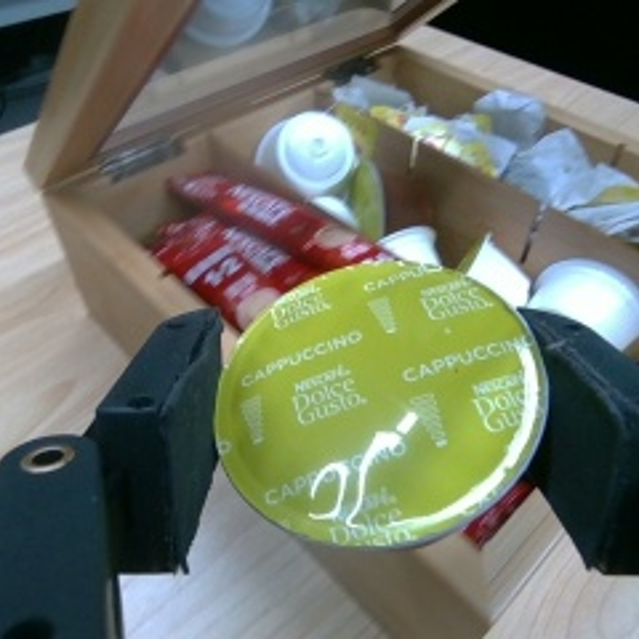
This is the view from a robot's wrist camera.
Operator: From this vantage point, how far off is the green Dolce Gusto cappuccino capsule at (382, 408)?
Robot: Approx. 7.8 cm.
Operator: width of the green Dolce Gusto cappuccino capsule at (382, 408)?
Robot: Approx. 4.5 cm.
